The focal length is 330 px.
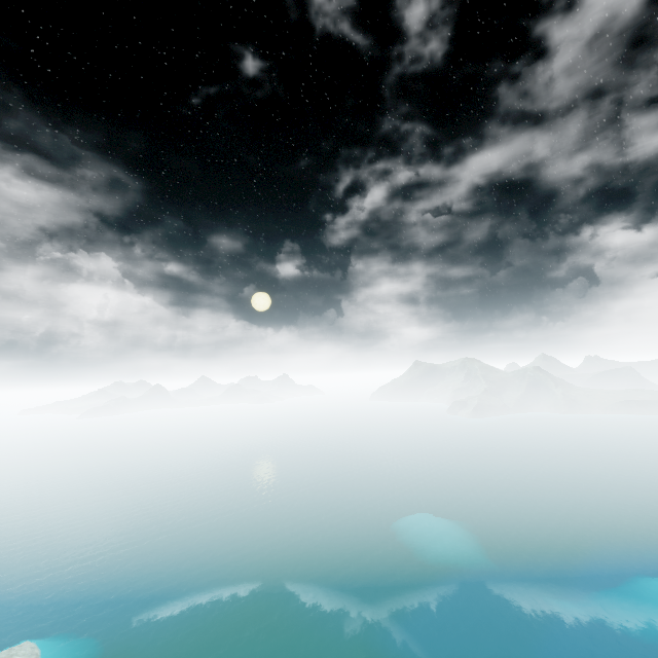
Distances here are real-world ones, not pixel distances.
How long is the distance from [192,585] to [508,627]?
66.1m

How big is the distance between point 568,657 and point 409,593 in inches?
1097

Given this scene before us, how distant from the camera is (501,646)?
5522 centimetres

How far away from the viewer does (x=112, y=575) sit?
7931cm

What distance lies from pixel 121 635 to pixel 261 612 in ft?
82.0

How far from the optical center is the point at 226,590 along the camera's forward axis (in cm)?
7231

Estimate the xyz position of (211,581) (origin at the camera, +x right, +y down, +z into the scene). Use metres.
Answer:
(-27.10, 58.11, 75.75)

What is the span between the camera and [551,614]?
5769 centimetres

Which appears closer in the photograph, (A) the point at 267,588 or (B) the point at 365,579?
(A) the point at 267,588

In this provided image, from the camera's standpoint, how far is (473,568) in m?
71.5

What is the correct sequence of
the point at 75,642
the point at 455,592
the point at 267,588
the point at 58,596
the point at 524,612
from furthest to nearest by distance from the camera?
the point at 58,596 > the point at 267,588 > the point at 455,592 > the point at 524,612 > the point at 75,642

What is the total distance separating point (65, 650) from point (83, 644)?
3259 millimetres

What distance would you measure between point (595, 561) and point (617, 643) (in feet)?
93.3

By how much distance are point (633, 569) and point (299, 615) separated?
70.2 meters

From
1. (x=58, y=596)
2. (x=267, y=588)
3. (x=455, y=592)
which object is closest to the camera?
(x=455, y=592)

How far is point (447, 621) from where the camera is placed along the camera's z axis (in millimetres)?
63188

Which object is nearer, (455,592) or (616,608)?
(616,608)

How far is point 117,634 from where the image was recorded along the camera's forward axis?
60.1 m

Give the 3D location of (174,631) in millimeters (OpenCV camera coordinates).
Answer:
(-29527, 57778, 62781)

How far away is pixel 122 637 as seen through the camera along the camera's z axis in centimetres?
5925

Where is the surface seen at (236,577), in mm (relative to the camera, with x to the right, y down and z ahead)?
(-21396, 57734, 76500)

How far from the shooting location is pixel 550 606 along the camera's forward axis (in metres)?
59.2

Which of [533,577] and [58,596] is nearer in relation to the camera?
[533,577]
